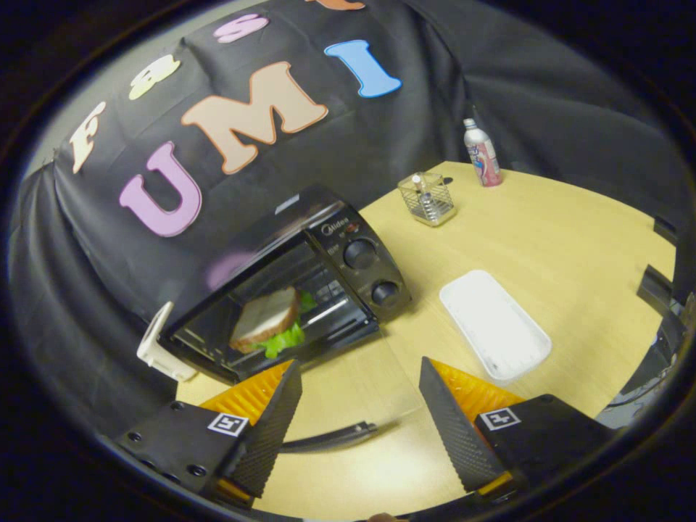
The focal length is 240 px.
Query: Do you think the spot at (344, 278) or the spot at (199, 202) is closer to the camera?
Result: spot at (344, 278)
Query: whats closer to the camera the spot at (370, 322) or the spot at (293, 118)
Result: spot at (370, 322)
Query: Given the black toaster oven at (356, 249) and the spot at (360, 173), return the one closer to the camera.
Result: black toaster oven at (356, 249)
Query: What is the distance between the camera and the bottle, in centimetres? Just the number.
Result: 42.0
